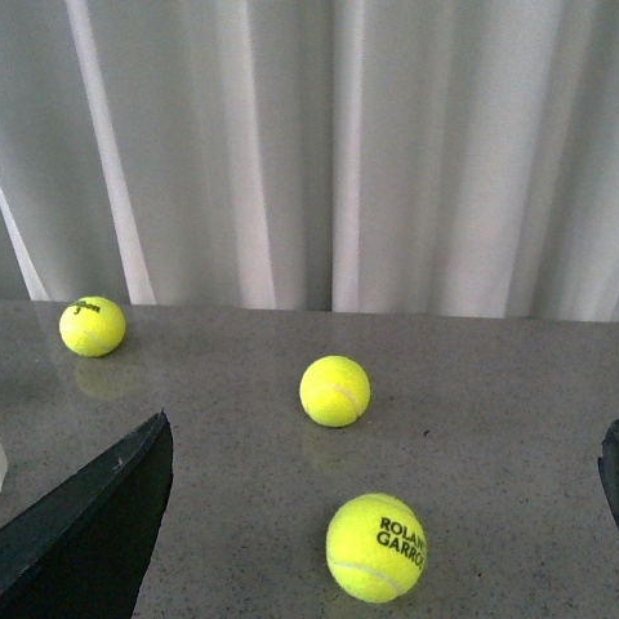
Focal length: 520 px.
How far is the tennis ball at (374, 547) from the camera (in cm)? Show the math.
Actual size ≈ 6.7 cm
Endpoints: (330, 570), (420, 525)
Apparent size = √((420 − 330)² + (570 − 525)²) = 101 px
Depth = focal length × actual size / apparent size = 520 × 6.7 / 101 = 34.5 cm
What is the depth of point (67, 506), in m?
0.072
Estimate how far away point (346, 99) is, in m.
0.557
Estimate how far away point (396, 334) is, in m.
0.663
